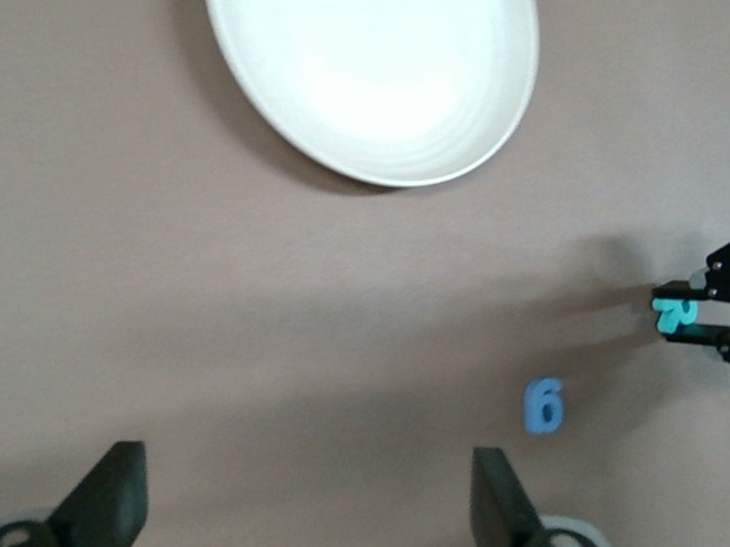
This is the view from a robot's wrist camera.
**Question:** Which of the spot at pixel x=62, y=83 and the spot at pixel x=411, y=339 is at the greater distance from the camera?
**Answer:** the spot at pixel x=411, y=339

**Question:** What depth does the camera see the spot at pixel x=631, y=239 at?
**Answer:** 0.428 m

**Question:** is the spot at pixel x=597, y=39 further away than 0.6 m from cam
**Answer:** no

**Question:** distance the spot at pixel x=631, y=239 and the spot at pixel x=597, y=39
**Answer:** 0.146 m

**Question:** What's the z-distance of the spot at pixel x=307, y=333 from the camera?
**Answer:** 0.309 m

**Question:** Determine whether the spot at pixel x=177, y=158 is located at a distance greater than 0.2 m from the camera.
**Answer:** yes

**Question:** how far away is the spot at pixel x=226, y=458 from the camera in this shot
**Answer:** 0.286 m

